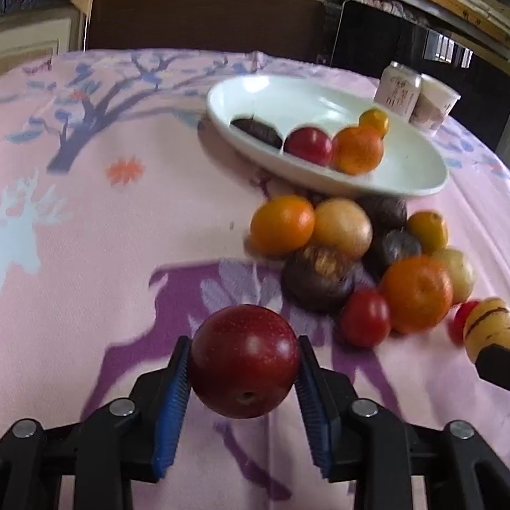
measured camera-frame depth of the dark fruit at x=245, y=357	9.6 centimetres.
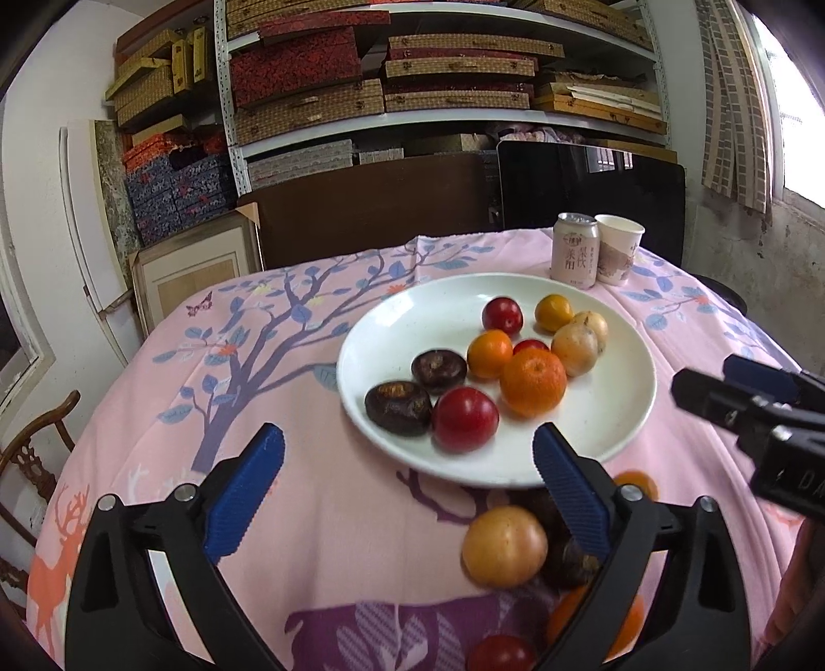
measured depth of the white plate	20.1 centimetres.
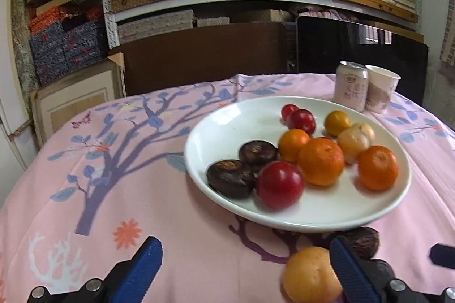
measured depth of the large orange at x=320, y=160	19.4 centimetres.
